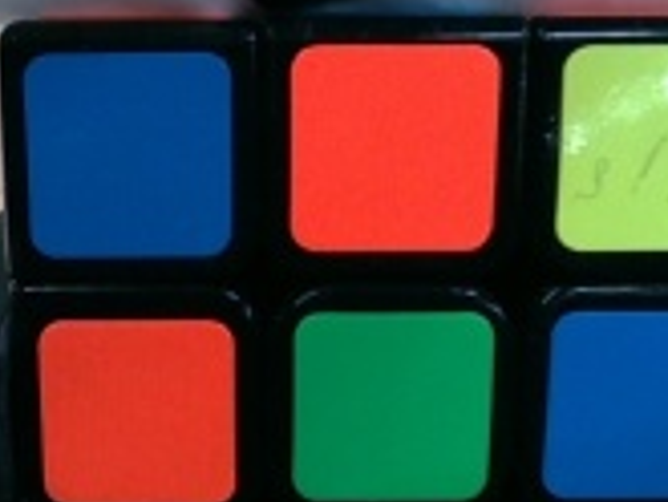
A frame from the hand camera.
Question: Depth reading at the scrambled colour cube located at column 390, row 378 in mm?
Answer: 70 millimeters

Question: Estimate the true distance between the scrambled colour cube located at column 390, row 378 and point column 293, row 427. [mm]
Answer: 9 millimeters

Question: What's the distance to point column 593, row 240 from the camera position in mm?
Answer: 69 millimeters

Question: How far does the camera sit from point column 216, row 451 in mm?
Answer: 70 millimeters

